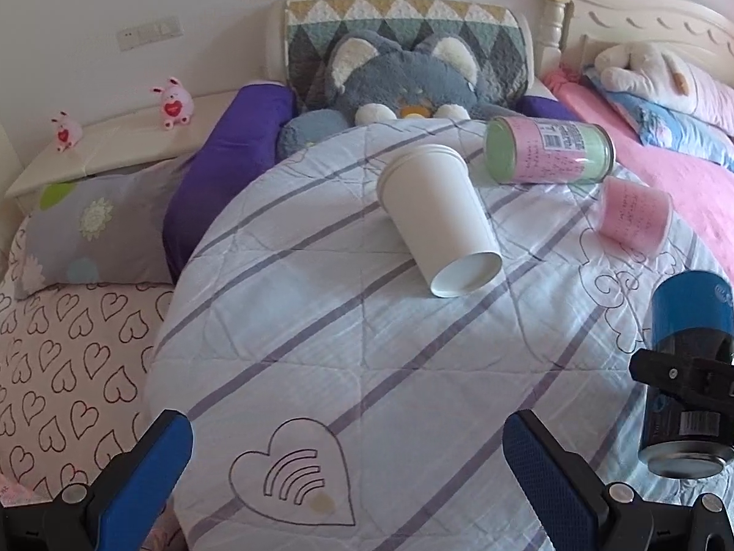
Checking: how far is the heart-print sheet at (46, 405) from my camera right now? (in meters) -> 0.659
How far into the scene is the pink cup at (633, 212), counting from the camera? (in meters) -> 0.249
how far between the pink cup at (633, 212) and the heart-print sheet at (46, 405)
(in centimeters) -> 108.8
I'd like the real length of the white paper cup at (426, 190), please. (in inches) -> 4.2
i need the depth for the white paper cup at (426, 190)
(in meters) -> 0.240
